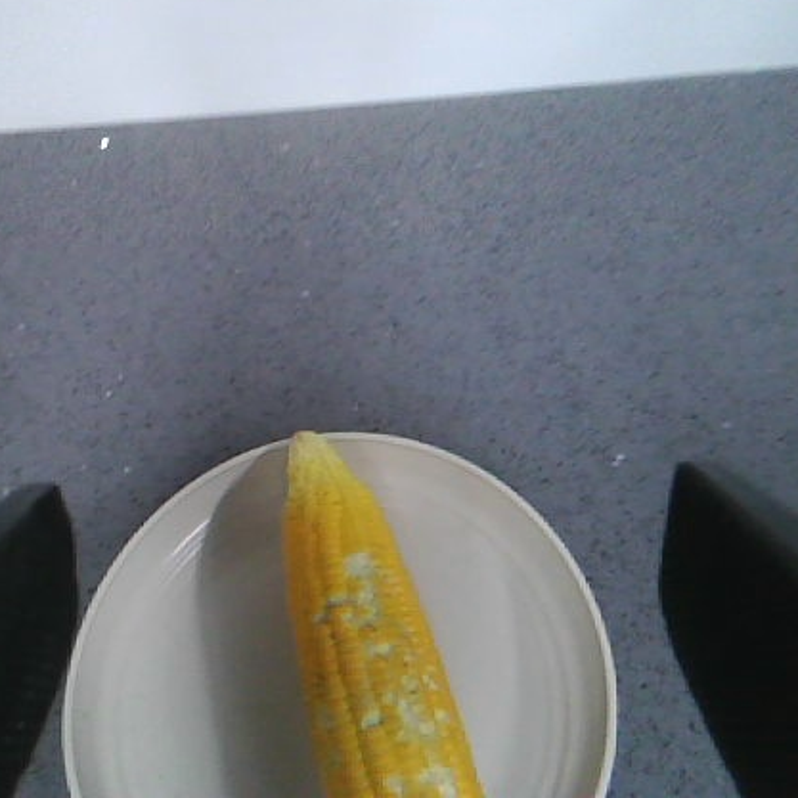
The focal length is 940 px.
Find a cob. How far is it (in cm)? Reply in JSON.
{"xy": [391, 739], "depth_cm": 30.5}
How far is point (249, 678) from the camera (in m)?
0.363
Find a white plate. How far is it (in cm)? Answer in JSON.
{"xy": [182, 687], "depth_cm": 36.0}
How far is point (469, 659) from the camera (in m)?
0.364
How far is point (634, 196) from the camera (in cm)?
54.4
